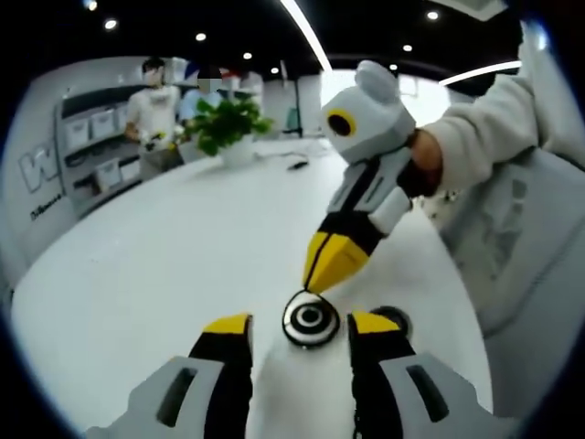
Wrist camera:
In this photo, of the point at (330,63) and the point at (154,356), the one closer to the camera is the point at (154,356).
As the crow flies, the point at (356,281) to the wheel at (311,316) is 0.08 m.
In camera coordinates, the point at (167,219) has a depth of 0.36 m.
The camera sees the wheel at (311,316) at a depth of 0.14 m.
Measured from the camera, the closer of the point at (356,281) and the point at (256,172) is the point at (356,281).
